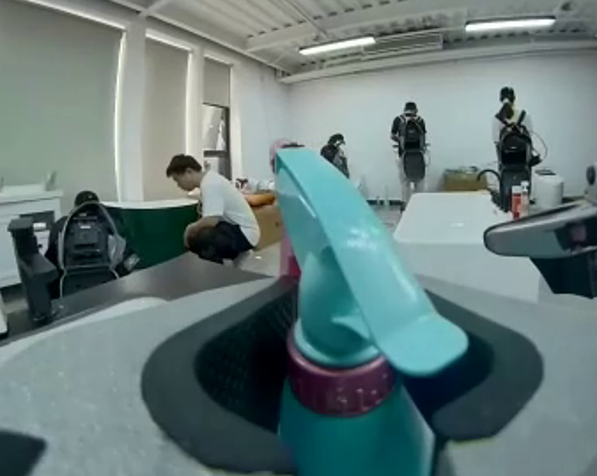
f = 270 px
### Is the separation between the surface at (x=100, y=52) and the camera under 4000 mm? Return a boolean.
true

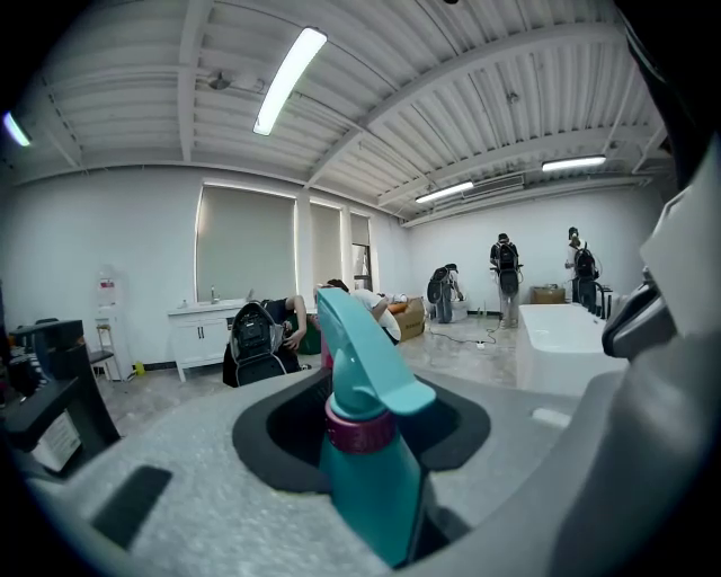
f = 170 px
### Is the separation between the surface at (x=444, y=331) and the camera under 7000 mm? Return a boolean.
true

